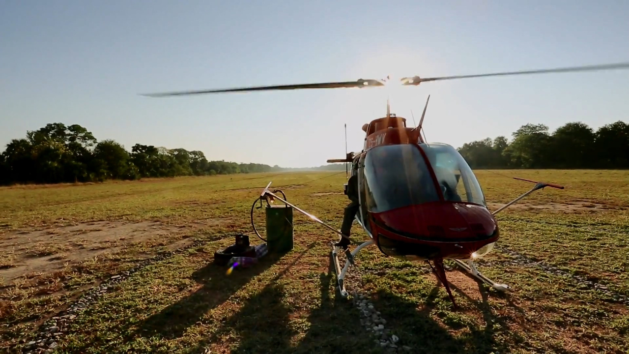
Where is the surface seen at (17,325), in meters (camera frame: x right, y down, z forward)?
(-4.44, 2.22, 4.54)

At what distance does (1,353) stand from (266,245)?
15.7 feet

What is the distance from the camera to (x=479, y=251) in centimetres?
368

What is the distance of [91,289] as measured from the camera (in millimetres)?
5832

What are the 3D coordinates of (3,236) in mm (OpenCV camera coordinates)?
(-10980, 2092, 10742)

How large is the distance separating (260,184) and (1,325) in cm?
3589

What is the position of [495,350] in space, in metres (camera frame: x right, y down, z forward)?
(2.19, 2.10, 3.69)

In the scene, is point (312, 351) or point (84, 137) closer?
point (312, 351)

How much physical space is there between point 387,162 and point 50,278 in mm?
7352

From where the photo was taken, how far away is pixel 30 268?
285 inches

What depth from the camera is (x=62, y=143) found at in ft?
189

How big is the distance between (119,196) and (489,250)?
2804 cm

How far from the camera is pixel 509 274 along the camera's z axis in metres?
6.10

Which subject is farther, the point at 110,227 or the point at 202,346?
the point at 110,227

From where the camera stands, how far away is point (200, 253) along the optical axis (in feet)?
26.5

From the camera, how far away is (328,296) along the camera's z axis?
17.4ft

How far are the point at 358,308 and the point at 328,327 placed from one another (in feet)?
2.50

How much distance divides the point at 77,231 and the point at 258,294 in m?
9.59

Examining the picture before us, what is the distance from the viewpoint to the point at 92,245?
30.3 feet

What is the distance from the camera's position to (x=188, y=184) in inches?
1746

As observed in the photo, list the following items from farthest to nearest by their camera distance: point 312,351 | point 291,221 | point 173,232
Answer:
point 173,232 → point 291,221 → point 312,351

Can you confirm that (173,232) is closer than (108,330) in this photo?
No

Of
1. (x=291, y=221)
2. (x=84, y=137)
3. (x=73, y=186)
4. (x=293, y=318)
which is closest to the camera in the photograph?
(x=293, y=318)
